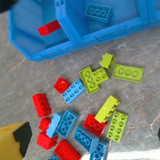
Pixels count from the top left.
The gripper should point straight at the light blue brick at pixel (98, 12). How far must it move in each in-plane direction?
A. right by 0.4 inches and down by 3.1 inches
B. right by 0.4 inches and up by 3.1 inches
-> B
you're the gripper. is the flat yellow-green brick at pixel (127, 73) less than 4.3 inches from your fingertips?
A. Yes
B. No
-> B
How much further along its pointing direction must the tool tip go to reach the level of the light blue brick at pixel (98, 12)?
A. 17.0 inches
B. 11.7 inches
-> B
